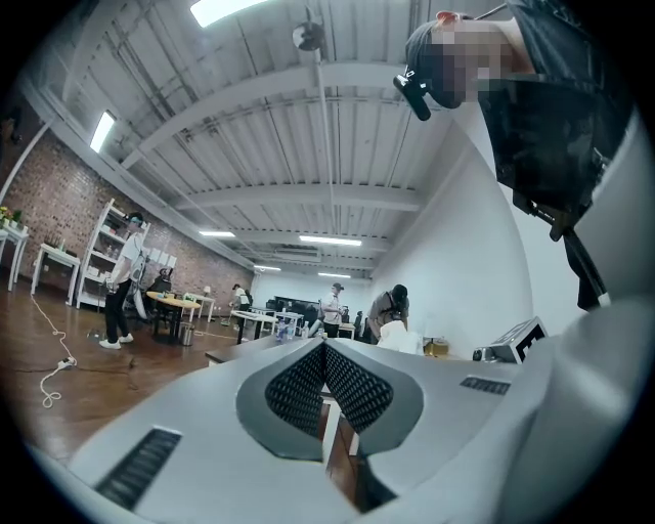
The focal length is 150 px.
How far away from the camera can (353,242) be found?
9.061ft

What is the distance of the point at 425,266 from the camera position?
214.2cm

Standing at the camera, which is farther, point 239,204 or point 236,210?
point 236,210

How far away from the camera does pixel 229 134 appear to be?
1.449 meters

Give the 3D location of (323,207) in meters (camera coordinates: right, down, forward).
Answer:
(-0.052, -1.003, 2.869)

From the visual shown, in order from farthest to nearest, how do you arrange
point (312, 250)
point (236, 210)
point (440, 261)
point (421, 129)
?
1. point (312, 250)
2. point (236, 210)
3. point (440, 261)
4. point (421, 129)

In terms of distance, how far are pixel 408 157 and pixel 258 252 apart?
4.942 m

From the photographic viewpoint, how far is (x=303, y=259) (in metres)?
4.781

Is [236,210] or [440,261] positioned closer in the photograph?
[440,261]

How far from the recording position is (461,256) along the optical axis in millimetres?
1355

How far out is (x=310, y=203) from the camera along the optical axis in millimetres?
2361

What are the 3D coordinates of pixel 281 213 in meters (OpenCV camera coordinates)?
(-0.980, -1.013, 3.240)

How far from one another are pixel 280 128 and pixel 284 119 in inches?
5.06

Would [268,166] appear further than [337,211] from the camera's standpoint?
No

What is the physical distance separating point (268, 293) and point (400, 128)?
217.71 inches

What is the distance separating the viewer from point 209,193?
251.7cm

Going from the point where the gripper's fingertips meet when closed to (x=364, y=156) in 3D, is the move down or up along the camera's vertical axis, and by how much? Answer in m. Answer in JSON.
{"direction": "up", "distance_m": 1.373}

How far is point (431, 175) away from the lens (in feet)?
5.581

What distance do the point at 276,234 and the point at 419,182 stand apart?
346.6 cm

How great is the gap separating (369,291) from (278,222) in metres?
3.561

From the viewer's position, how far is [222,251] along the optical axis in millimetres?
4718

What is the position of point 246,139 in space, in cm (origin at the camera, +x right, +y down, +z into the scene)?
(-102.8, -153.5, 154.6)

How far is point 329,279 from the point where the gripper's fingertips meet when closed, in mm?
5124

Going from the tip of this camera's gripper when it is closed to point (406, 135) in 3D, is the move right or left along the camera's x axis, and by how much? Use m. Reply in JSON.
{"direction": "right", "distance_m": 0.897}

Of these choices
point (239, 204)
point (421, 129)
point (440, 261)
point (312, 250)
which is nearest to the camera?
point (421, 129)

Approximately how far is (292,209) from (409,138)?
7.858 ft

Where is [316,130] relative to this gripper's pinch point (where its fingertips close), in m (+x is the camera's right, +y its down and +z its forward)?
(-0.119, -1.506, 1.326)
